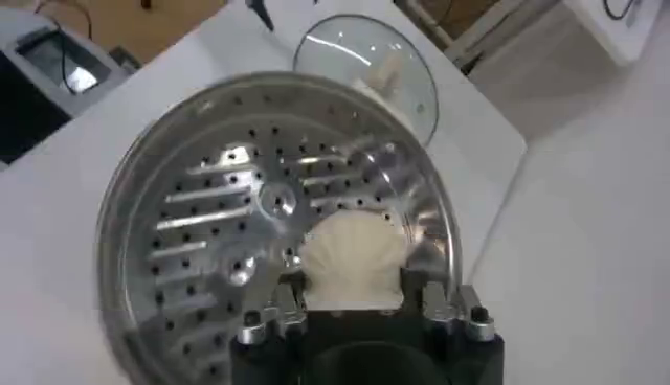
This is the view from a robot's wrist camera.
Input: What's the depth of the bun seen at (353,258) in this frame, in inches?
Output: 7.6 in
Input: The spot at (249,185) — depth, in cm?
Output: 33.2 cm
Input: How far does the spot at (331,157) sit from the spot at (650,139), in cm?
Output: 45.8 cm
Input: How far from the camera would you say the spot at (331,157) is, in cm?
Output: 37.6 cm
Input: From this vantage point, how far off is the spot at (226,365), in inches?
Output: 11.4 in
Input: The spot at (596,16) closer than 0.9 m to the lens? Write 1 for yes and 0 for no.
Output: 1
